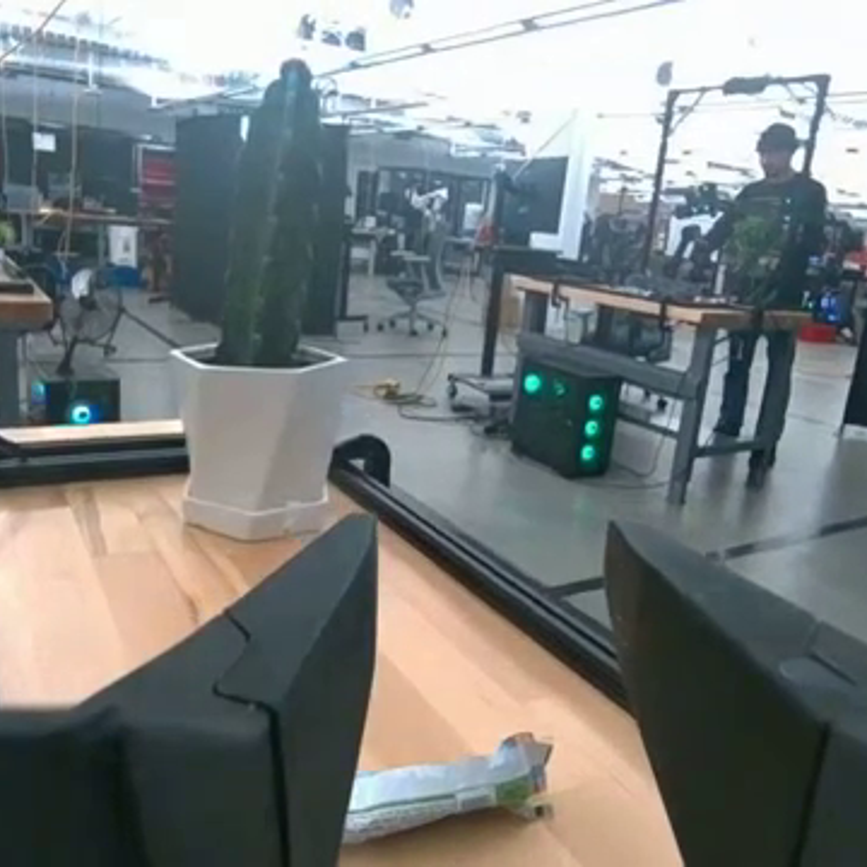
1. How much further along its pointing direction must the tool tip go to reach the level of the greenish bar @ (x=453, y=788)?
Something like 16.5 centimetres.
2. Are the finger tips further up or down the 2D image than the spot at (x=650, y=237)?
In the 2D image, the finger tips appear further down.
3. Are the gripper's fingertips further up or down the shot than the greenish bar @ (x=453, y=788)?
The gripper's fingertips are further up in the shot.
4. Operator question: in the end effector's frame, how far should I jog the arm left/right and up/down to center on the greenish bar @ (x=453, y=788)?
Go 0.7 centimetres right and 21.1 centimetres down.
